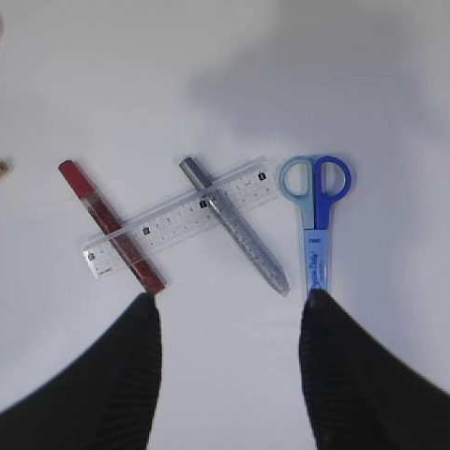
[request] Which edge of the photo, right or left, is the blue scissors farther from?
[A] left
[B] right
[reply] [A] left
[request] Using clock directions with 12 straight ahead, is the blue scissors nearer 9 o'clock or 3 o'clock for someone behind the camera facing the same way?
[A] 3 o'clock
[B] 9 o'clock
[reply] [A] 3 o'clock
